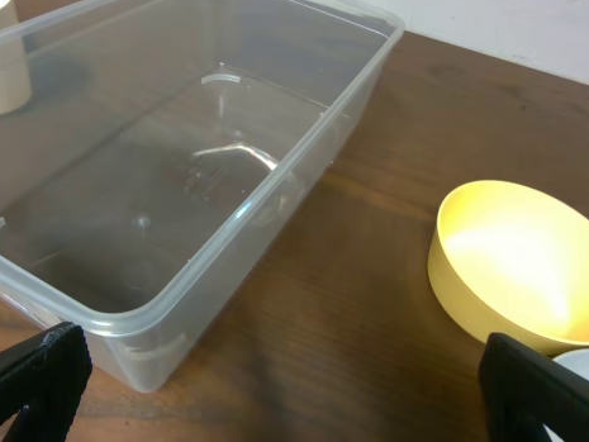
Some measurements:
To reach the yellow bowl seen at (531, 276), does the container seen at (107, 199) need to go left or right, judging by the image?
right
Considering only the image's vertical axis, to reach the container seen at (107, 199), which way does the yellow bowl seen at (531, 276) need to move?
up
